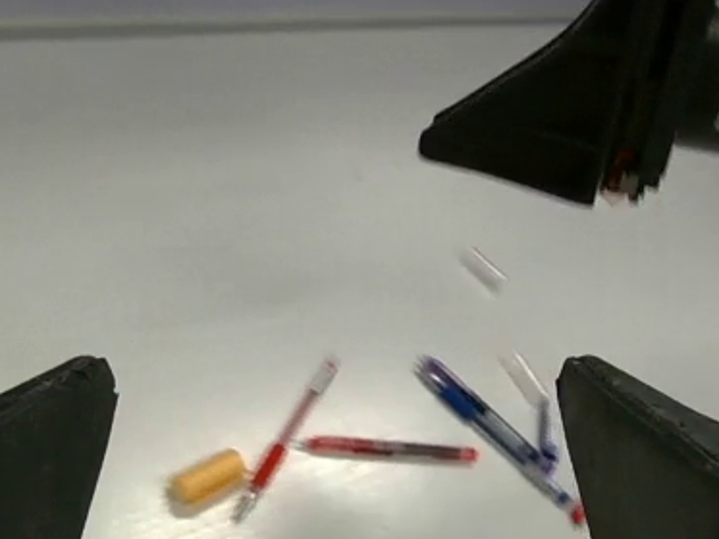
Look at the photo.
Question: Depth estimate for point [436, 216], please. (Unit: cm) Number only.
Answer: 63.4

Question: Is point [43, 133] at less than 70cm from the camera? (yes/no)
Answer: Yes

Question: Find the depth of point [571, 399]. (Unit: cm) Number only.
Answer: 14.4

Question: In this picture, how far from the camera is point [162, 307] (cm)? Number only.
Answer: 50.3

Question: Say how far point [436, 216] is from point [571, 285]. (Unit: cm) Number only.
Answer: 12.8

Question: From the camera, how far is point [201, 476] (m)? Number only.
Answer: 0.427

